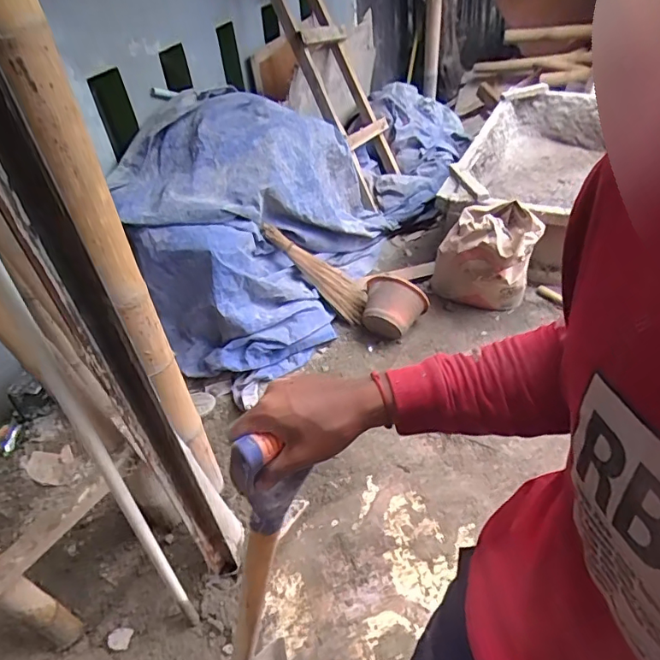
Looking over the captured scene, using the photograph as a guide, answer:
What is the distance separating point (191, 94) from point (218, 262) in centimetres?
72.4

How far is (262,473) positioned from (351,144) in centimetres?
179.1

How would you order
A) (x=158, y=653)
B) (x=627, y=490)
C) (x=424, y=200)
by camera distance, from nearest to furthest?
(x=627, y=490) < (x=158, y=653) < (x=424, y=200)

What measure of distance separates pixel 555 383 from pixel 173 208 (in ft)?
4.238

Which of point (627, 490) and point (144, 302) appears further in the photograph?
point (144, 302)

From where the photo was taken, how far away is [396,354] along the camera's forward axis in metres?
1.734

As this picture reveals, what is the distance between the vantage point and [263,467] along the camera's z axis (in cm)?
45.8

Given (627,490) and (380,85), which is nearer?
(627,490)

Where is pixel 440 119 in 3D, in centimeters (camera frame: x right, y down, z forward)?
(54.6, -103.9, 243.2)

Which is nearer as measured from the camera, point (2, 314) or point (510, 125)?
point (2, 314)

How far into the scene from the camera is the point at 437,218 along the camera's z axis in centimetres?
217.1

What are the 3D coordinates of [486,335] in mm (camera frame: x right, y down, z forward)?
(555, 20, 1755)

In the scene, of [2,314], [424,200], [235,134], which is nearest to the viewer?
[2,314]

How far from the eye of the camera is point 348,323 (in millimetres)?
1791

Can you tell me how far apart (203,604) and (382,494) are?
1.774 feet

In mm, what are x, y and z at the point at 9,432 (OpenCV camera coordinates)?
(-1027, 328, 1582)

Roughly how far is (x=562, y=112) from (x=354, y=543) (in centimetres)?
204.7

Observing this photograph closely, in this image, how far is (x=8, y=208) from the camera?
530 millimetres

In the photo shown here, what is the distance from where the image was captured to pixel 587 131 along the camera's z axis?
224.3cm

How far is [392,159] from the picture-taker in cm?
220.7

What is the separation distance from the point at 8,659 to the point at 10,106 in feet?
4.064

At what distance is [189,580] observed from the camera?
1.232 meters

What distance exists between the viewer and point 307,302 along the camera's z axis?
1687 millimetres
